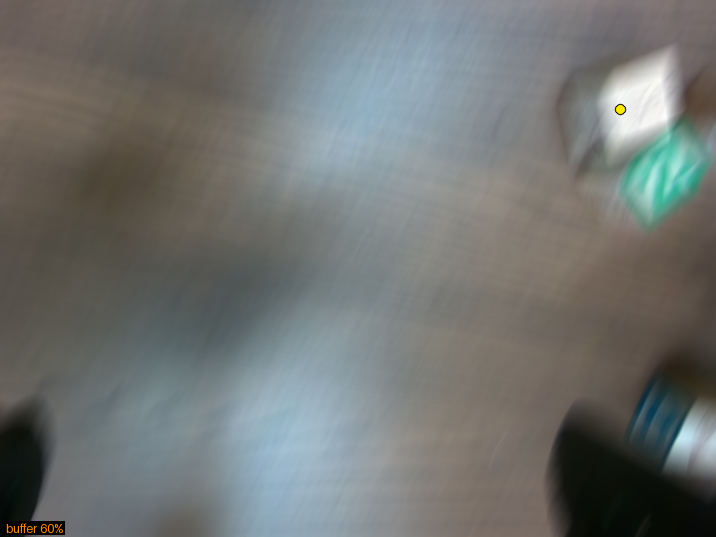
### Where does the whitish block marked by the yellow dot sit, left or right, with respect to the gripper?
Right

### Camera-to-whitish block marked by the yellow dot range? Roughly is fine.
Approx. 8 inches

